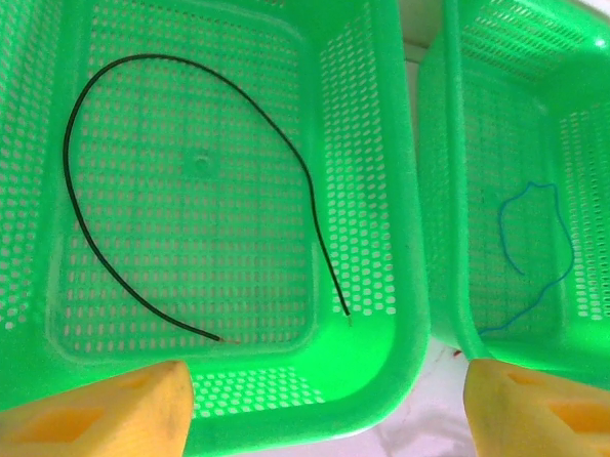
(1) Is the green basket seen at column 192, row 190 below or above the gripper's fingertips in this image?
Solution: Above
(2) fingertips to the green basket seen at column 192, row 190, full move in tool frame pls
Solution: Left: 10.3 centimeters; down: 3.4 centimeters; forward: 22.3 centimeters
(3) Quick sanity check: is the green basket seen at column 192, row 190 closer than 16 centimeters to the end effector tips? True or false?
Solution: False
